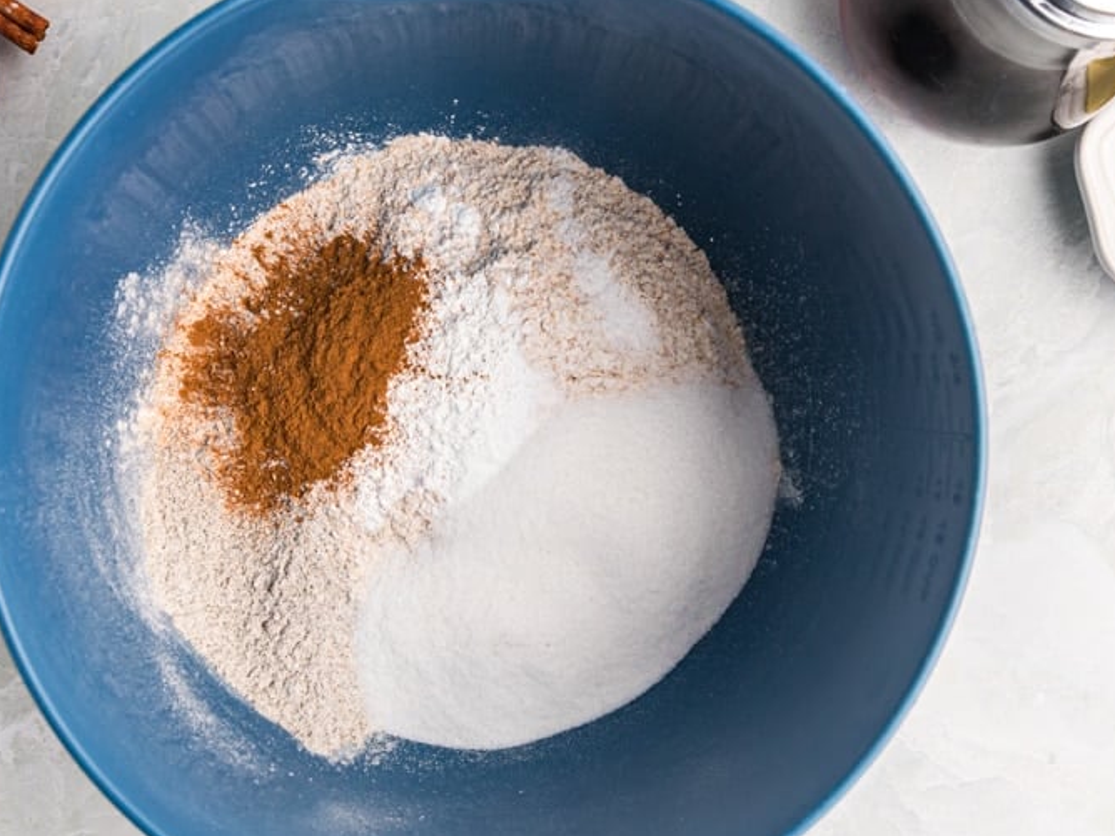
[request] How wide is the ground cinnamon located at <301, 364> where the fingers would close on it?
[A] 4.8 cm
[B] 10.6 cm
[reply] A
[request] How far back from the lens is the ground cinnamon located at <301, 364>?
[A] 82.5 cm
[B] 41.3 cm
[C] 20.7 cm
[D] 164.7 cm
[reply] B
